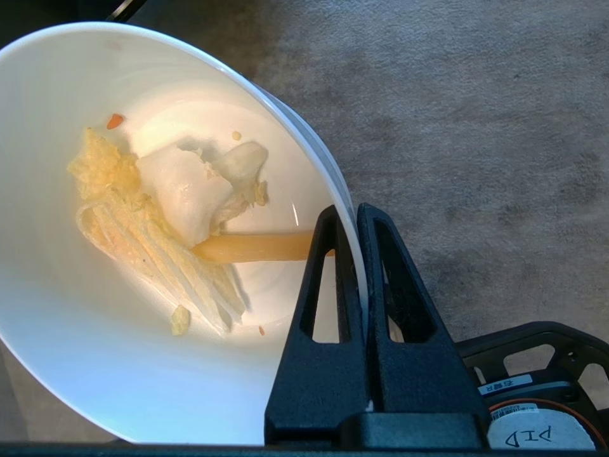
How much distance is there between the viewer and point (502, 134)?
705 millimetres

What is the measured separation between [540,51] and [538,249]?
34.6 cm

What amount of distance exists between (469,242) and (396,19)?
425 millimetres

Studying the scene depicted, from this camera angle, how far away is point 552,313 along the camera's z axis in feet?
2.521

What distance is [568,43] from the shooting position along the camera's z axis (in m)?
0.644

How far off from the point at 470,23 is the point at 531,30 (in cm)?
9.9

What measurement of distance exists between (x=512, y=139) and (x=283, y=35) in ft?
1.472

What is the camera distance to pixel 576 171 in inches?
27.31

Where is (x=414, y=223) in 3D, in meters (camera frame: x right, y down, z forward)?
(0.215, -0.010, 0.786)

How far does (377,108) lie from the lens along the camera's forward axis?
0.731 m

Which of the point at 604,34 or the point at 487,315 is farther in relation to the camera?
the point at 487,315

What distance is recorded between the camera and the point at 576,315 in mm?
757

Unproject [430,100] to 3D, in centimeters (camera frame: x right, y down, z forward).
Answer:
(22.2, -22.5, 70.9)

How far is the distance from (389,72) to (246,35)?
0.886 feet

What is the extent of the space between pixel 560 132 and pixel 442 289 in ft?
1.161

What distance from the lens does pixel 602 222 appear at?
706 mm

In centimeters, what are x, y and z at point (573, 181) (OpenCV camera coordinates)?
(47.7, -8.4, 69.9)

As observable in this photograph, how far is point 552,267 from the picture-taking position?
2.450 feet

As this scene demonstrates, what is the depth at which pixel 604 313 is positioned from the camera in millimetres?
747
